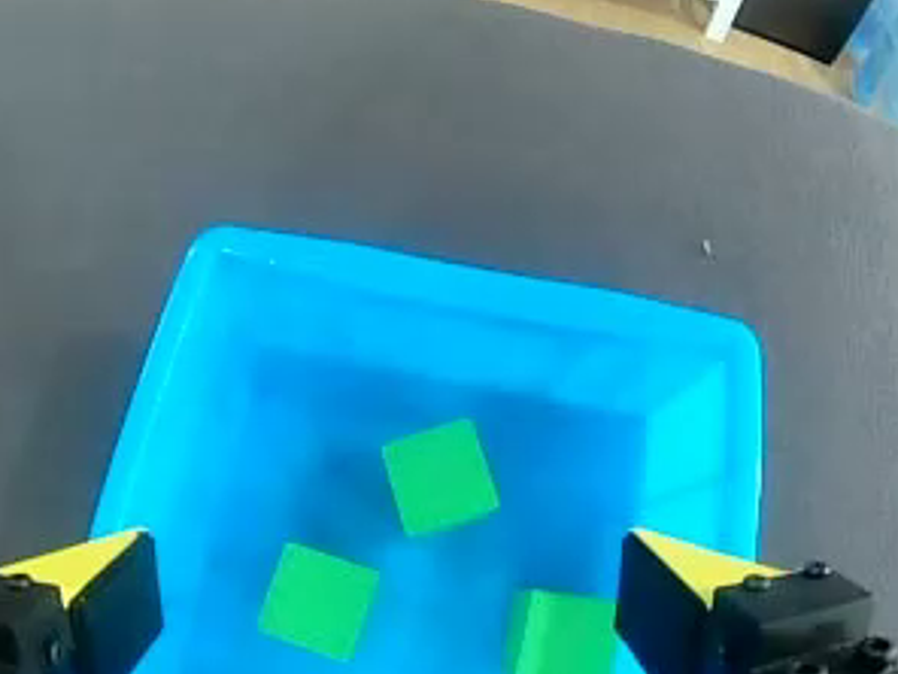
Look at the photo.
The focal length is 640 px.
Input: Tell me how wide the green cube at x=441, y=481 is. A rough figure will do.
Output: I'd put it at 1 inch.
